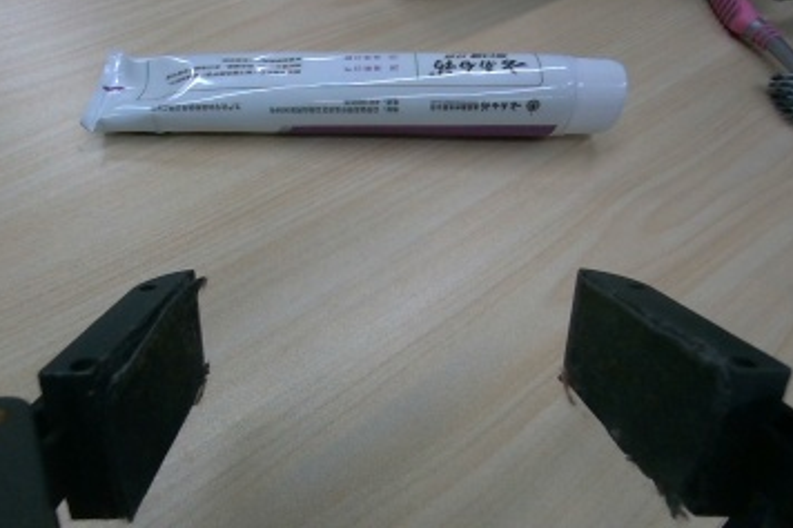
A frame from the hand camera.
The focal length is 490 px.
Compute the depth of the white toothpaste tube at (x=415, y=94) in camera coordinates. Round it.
17 centimeters from the camera.

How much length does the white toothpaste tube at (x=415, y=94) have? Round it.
20 centimeters.

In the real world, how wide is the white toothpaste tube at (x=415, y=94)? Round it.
About 3 centimeters.

